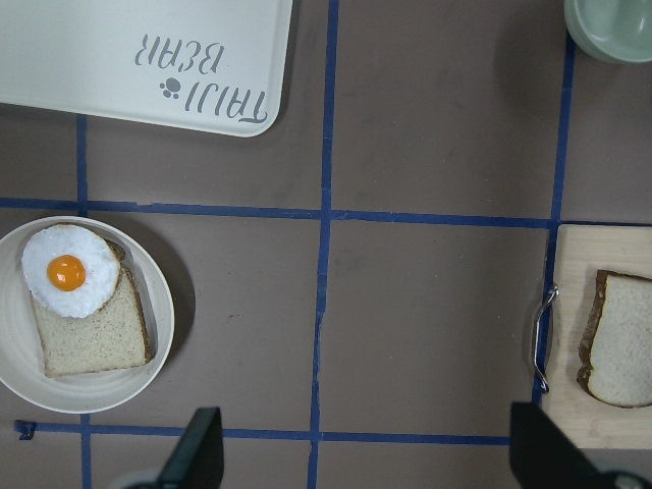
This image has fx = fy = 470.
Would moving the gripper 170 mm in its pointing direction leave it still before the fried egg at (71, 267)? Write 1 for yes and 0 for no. 1
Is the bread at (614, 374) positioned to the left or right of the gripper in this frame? right
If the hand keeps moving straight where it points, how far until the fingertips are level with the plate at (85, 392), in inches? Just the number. 12.4
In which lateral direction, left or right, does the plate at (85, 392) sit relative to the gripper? left
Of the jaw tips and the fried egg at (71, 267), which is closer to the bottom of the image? the jaw tips
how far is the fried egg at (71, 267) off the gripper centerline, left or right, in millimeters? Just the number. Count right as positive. -258
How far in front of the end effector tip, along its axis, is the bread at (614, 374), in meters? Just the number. 0.315
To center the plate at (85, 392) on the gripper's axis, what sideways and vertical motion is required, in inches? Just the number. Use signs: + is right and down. -10.4, 5.2
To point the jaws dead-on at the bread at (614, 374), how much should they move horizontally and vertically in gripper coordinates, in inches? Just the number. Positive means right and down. 11.1, 4.4
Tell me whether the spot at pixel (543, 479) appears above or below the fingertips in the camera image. below
